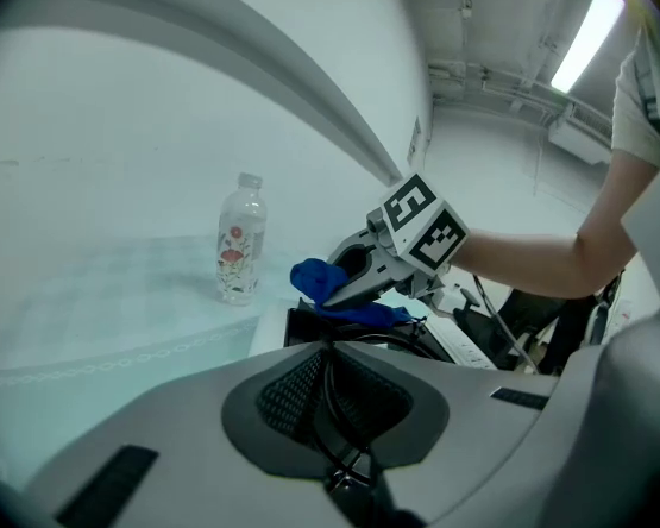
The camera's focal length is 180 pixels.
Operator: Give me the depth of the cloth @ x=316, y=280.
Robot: 21.3 centimetres
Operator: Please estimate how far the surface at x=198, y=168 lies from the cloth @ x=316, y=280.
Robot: 58.1 centimetres
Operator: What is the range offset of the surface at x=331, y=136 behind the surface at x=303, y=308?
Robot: 68.5 centimetres
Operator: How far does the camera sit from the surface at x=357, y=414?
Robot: 7.8 centimetres
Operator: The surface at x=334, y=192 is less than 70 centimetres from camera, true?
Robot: No
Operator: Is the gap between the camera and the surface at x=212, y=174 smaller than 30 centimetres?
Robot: No
